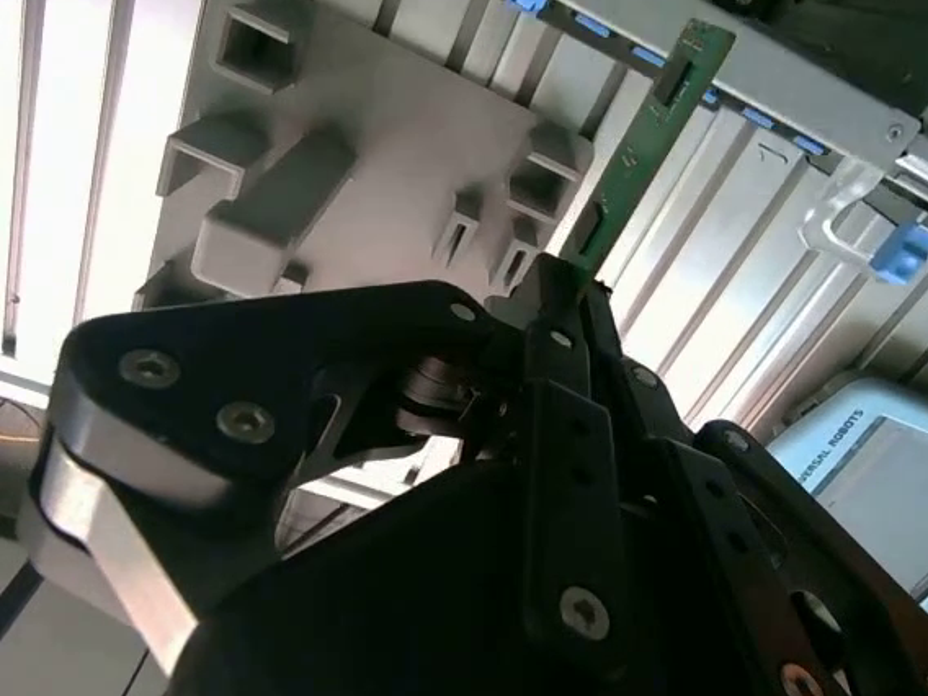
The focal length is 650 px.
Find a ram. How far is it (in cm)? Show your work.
Location: (647, 128)
Endpoints: (579, 267), (715, 24)
Span in pixels = sqrt((715 - 579)^2 + (267 - 24)^2) = 278 px
Physical span ≈ 6.2 cm
Depth = focal length * physical span / span in pixels = 650 * 6.2 / 278 = 14.5 cm
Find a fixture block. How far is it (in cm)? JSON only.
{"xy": [391, 141], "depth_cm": 34.7}
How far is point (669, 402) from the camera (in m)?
0.13
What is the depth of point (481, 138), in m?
0.35
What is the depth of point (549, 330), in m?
0.13
